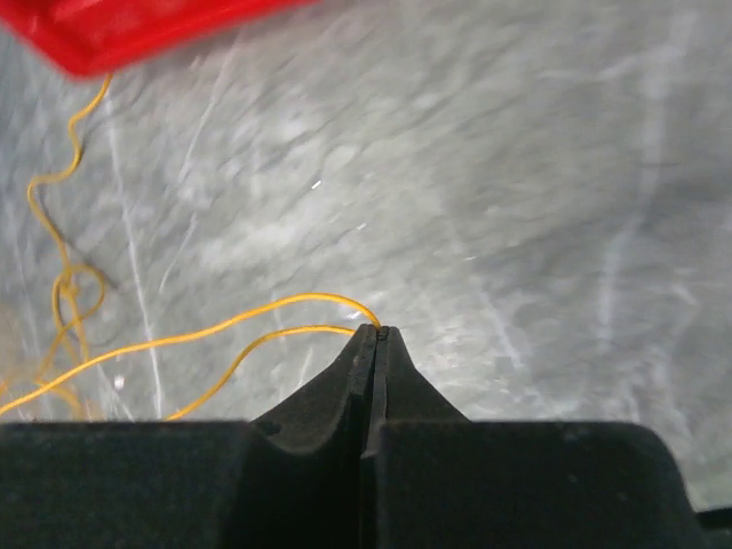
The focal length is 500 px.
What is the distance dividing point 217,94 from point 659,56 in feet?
0.558

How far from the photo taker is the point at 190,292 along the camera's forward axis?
245 millimetres

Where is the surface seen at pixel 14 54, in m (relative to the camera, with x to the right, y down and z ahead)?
(-0.166, -0.104, 0.243)

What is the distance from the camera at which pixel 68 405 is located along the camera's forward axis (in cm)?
29.3

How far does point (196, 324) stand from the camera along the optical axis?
0.249 meters

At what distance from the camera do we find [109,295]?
10.32 inches

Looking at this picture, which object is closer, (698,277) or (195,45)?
(698,277)

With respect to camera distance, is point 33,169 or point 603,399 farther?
point 33,169

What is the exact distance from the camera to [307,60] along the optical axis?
0.649ft

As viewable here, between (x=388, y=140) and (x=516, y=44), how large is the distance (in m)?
0.058

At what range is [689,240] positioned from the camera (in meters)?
0.169

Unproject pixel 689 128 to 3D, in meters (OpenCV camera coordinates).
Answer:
(0.110, -0.050, 0.161)

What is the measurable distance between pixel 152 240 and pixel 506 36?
0.182m

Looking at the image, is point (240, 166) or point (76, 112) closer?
point (240, 166)

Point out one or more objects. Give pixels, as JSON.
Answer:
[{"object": "looped orange strand", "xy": [239, 319]}]

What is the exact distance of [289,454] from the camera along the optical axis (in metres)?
0.042

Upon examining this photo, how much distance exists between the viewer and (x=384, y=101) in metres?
0.192

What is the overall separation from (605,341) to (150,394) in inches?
8.92
